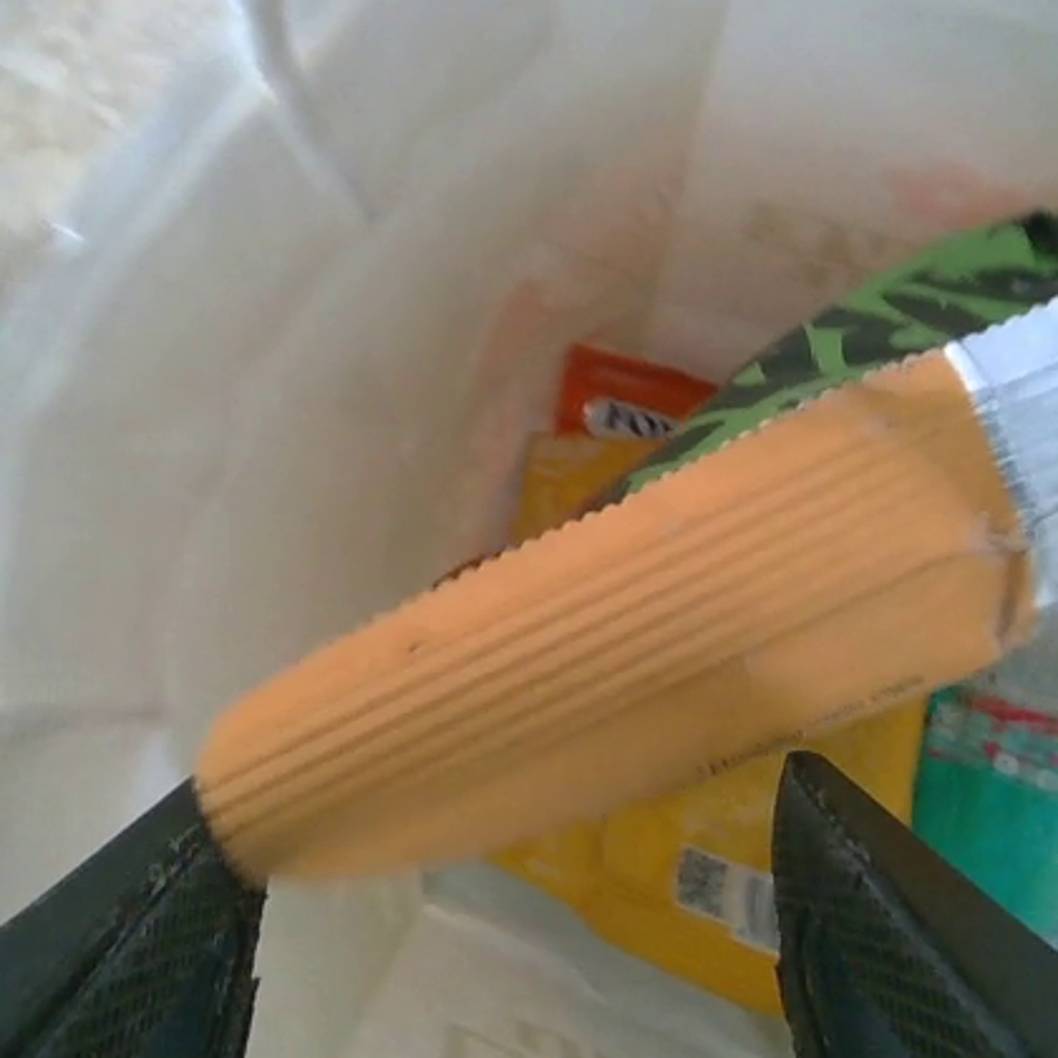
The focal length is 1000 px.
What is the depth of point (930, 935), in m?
0.065
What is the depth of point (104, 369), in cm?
10.3
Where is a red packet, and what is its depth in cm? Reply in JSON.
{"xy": [620, 396], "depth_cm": 31.3}
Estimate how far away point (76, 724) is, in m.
0.113
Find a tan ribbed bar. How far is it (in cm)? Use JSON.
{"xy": [726, 598], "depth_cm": 7.4}
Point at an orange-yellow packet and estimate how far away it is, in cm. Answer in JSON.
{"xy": [726, 862], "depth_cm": 23.5}
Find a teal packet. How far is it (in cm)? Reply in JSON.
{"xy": [1016, 749], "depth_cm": 20.4}
